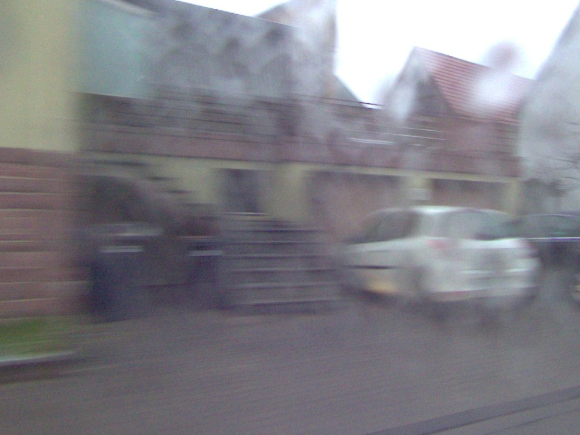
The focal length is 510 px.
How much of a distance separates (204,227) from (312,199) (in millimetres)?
2695

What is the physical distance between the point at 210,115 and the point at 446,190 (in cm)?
537

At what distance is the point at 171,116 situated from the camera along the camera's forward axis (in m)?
9.45

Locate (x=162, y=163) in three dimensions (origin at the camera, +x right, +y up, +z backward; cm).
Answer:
(-227, 93, -943)

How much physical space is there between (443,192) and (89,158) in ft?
24.0

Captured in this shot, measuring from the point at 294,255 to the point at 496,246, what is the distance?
2.99m

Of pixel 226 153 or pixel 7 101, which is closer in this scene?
pixel 7 101

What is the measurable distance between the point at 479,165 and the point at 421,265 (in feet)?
18.5

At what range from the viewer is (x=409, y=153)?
10541 millimetres

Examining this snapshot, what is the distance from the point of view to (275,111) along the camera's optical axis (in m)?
10.1

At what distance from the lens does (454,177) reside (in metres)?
11.2

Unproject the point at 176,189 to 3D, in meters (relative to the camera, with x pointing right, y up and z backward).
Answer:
(-1.70, 0.40, -7.92)

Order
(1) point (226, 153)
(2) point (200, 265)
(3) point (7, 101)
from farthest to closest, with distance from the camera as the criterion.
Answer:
(1) point (226, 153)
(2) point (200, 265)
(3) point (7, 101)

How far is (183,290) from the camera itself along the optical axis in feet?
24.7

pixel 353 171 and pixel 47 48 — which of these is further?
pixel 353 171

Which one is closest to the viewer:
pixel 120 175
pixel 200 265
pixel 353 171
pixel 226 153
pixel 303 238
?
pixel 200 265

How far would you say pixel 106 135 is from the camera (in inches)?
355

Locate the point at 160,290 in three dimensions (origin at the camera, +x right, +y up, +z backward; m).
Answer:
(-2.03, -1.11, -8.35)

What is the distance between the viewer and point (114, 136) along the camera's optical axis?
9064 mm

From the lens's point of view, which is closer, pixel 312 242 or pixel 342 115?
pixel 312 242

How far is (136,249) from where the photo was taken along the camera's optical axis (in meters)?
6.46

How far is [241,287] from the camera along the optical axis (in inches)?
278

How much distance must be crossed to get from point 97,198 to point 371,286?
16.0 feet
